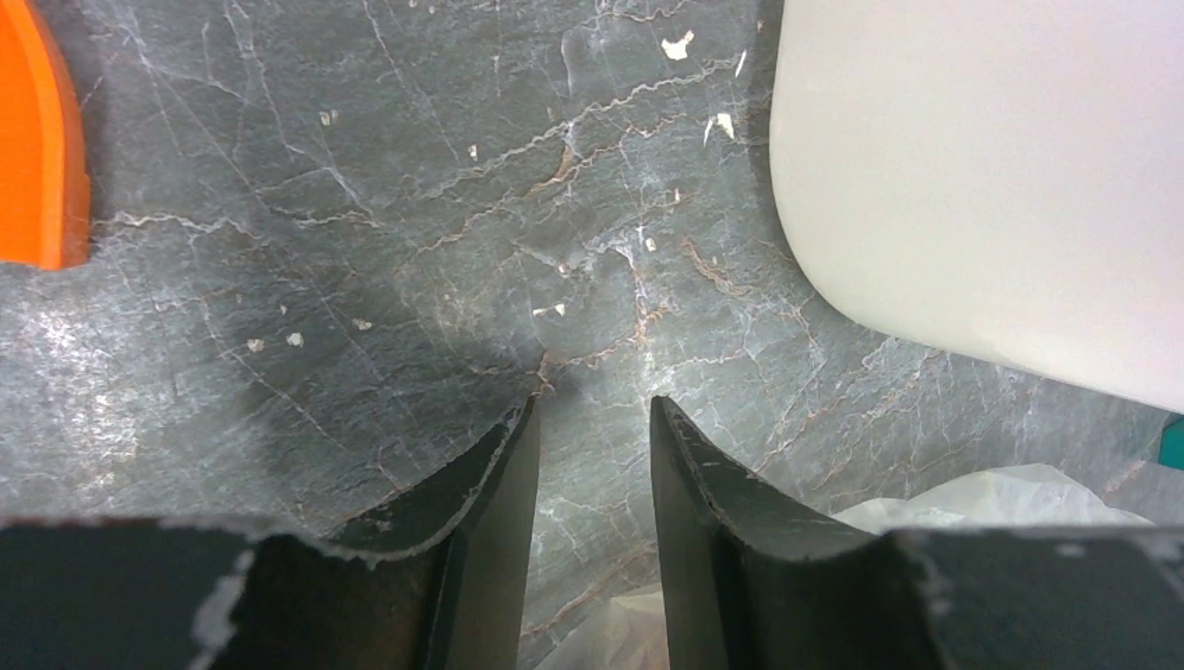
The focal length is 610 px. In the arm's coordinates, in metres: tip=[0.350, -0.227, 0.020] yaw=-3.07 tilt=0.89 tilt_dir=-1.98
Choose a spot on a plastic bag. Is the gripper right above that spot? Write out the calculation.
Plastic bag: at (1004, 496)
Going straight down, the gripper lands at: (572, 402)
Gap right in the picture ~ 0.227 m
Gap up in the picture ~ -0.071 m
Picture right, in the arm's axes = (cos(yaw), sin(yaw)) = (cos(-3.07), sin(-3.07)) = (-0.997, -0.072)
Picture up, in the arm's axes = (-sin(yaw), cos(yaw)) = (0.072, -0.997)
Move = gap right * picture right + gap up * picture up = 0.227 * (-0.997, -0.072) + (-0.071) * (0.072, -0.997) = (-0.231, 0.054) m
New position = tip + move = (0.350, -0.227) + (-0.231, 0.054) = (0.119, -0.173) m
Length of the move = sqrt((-0.231)**2 + 0.054**2) = 0.237 m
Lined up (within 0.02 m)? 0.237 >= 0.02, so no
